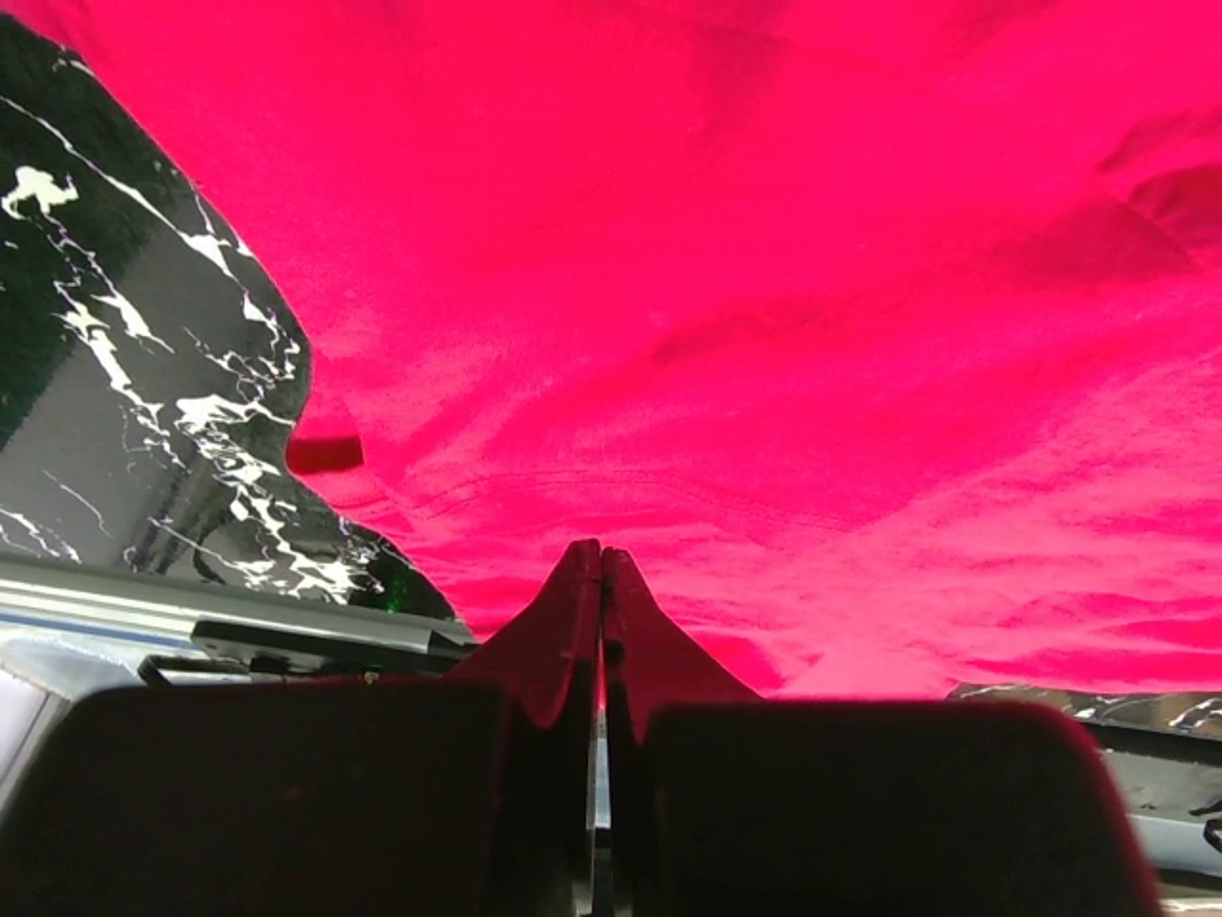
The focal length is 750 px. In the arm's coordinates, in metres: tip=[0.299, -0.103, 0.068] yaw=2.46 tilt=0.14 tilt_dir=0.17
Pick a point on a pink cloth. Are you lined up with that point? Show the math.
Pink cloth: pixel (808, 304)
Spot straight below the gripper: (625, 381)
Offset right in the image ≈ 0.037 m
Offset up in the image ≈ 0.025 m
Image right, in the arm's axes = (cos(yaw), sin(yaw)) = (cos(2.46), sin(2.46)) = (-0.777, 0.630)
Image up, in the arm's axes = (-sin(yaw), cos(yaw)) = (-0.630, -0.777)
Move = offset right × image right + offset up × image up = 0.037 × (-0.777, 0.630) + 0.025 × (-0.630, -0.777) = (-0.044, 0.004) m
Goal = tip + move = (0.299, -0.103) + (-0.044, 0.004) = (0.255, -0.099) m
Length of the move = √((-0.044)² + 0.004²) = 0.044 m
Lined up (within 0.02 m)? 0.044 ≥ 0.02, so no
